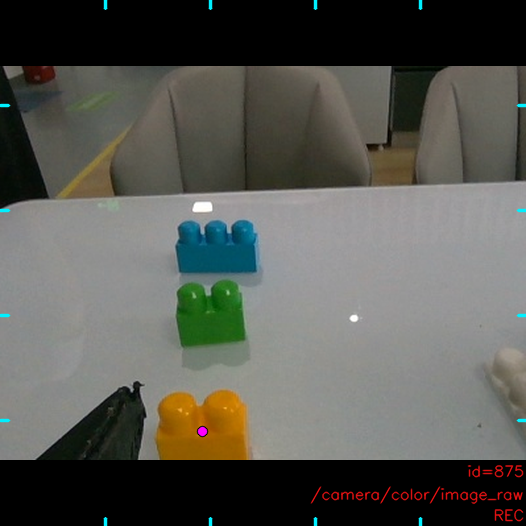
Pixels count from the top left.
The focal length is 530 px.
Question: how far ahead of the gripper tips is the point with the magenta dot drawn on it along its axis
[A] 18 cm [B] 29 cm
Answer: [A] 18 cm

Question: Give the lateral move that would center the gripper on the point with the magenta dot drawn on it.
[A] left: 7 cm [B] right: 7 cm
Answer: [A] left: 7 cm

